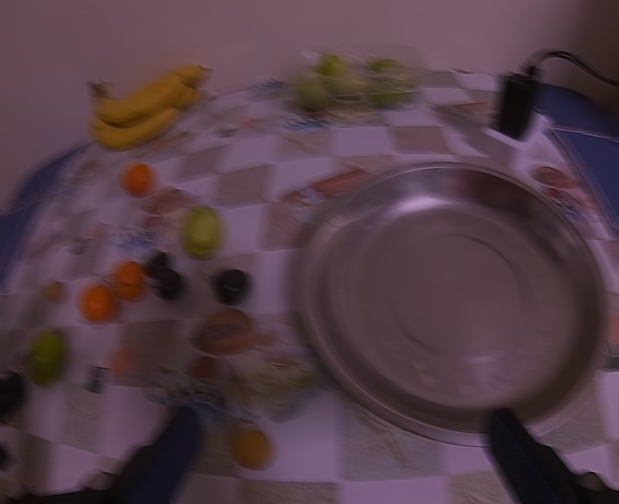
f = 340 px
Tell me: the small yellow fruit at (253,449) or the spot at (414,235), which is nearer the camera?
the small yellow fruit at (253,449)
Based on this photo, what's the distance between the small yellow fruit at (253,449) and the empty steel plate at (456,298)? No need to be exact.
18 centimeters
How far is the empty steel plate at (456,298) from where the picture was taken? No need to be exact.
23 centimeters
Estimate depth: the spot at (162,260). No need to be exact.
29 centimeters
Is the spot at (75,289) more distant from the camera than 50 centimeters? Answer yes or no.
no
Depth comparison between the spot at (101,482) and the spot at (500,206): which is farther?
the spot at (500,206)
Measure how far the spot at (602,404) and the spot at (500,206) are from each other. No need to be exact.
19 centimeters
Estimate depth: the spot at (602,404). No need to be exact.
16 centimeters
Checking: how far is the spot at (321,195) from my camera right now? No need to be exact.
32 centimeters
